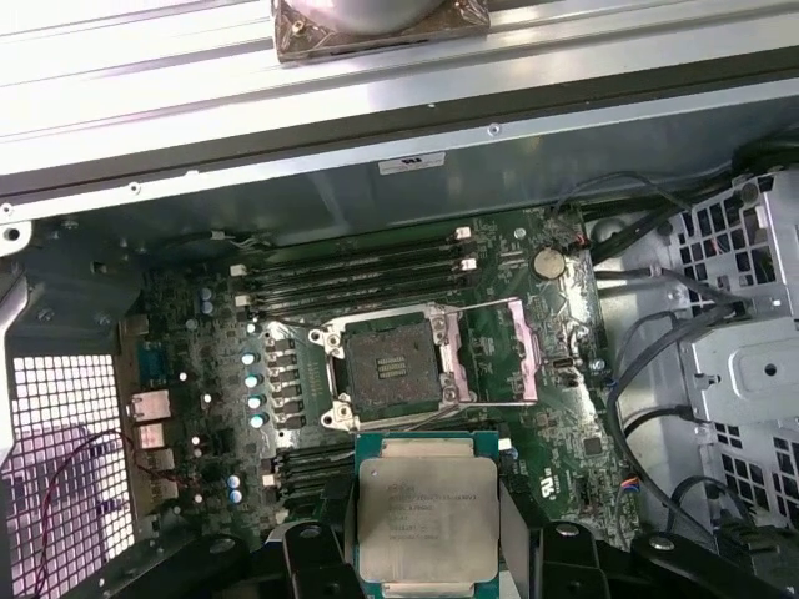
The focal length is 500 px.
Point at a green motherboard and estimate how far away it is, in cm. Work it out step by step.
Location: (462, 323)
Opposite edges: (164, 432), (608, 371)
Apparent span = sqrt((608 - 164)**2 + (432 - 371)**2) = 448 px
True span ~ 28.6 cm
Depth = focal length * true span / apparent span = 500 * 28.6 / 448 = 31.9 cm
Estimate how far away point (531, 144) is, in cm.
20.6
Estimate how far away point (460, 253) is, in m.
0.320
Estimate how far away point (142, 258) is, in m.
0.292
